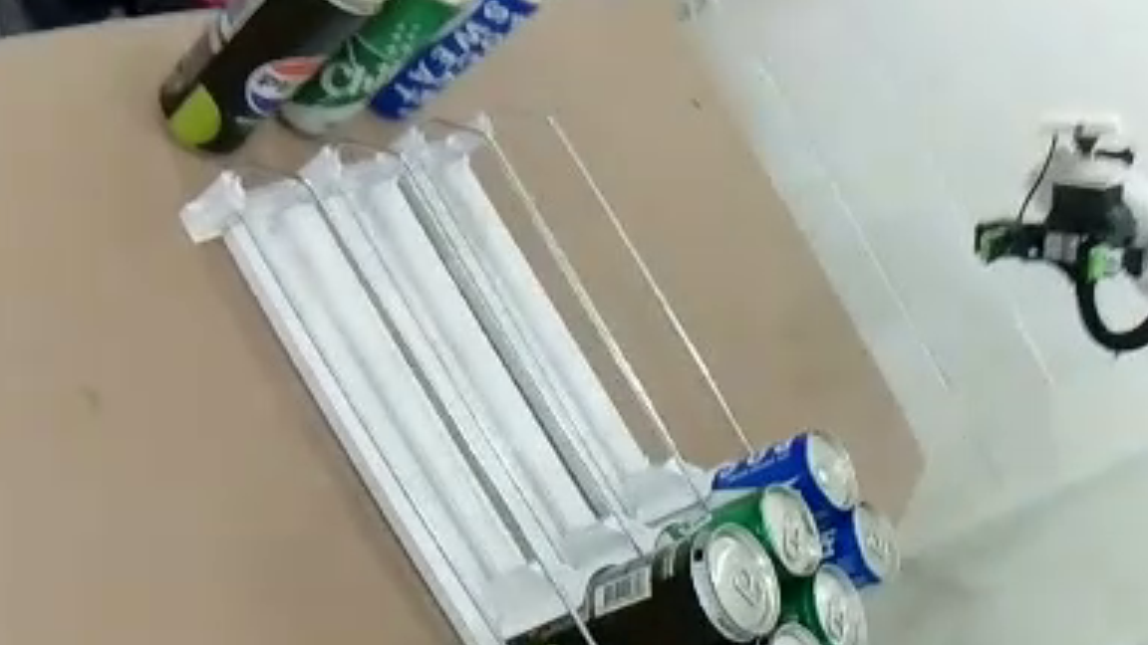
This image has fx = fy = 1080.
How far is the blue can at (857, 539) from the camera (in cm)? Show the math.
Real size ≈ 4.6 cm
Opposite edges: (845, 514), (880, 584)
Size in the image = √((880 - 845)² + (584 - 514)²) = 78 px
Depth = focal length · real size / size in the image = 1080 · 4.6 / 78 = 63.7 cm
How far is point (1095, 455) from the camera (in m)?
1.999
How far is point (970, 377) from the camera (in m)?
2.085
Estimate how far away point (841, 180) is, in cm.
207.3
